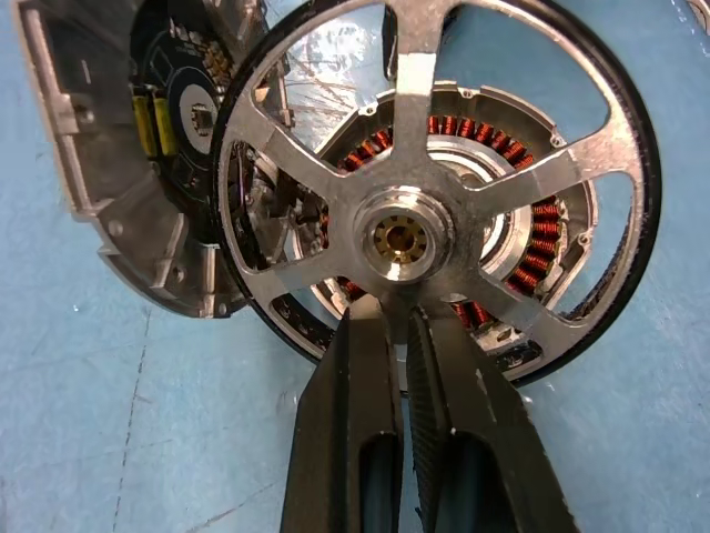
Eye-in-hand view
From where the picture was taken, the surface at [651, 150] is about 0.076 m away.
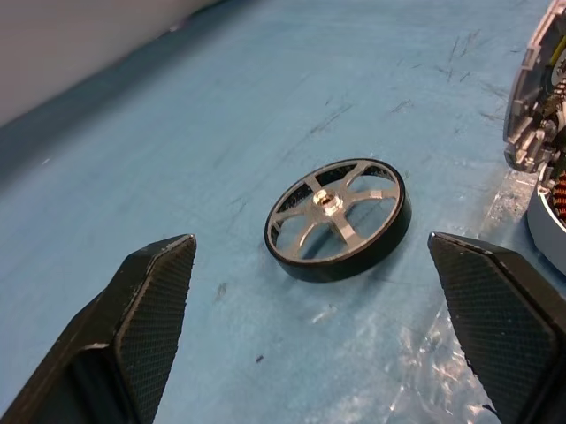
From where the picture was taken, the surface at [300, 65] is about 0.367 m away.
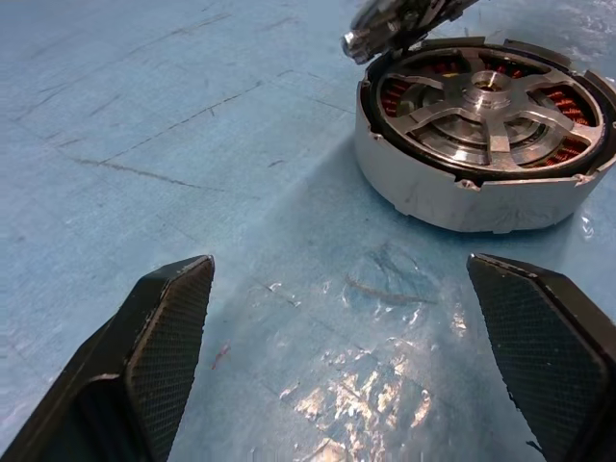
From where the picture was taken, the surface at [499, 64] is about 0.153 m away.
